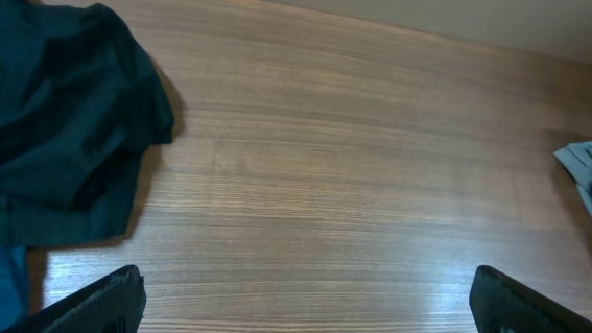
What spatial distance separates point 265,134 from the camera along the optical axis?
1.584ft

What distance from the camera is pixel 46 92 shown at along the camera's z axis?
348 millimetres

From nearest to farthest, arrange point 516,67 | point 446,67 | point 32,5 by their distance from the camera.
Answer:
point 32,5 < point 446,67 < point 516,67

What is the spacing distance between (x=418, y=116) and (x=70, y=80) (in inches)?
19.01

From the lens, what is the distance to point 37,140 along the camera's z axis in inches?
13.57

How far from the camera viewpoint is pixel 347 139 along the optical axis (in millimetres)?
508

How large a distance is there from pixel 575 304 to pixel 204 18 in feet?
2.345

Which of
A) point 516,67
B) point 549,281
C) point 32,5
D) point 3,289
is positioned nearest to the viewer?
point 3,289

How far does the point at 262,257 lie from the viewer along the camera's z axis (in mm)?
414

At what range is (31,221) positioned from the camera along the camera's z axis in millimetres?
346

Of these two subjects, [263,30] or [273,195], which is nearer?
[273,195]

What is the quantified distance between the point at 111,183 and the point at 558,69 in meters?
0.859

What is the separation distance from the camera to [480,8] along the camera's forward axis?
0.590 metres

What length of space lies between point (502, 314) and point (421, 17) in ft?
2.120

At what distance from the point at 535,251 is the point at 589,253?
109mm

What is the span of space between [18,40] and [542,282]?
0.717 m

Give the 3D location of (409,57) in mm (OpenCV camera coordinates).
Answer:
(209, -199, 609)

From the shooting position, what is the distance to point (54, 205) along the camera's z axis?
1.142 feet

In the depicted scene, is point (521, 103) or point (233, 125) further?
point (521, 103)

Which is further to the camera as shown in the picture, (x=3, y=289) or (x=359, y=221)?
(x=359, y=221)

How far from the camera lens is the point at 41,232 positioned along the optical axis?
34.7 cm

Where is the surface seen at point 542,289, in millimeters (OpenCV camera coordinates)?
(360, 180, 476)

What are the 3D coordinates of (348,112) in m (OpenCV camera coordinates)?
(0.082, -0.085, 0.529)
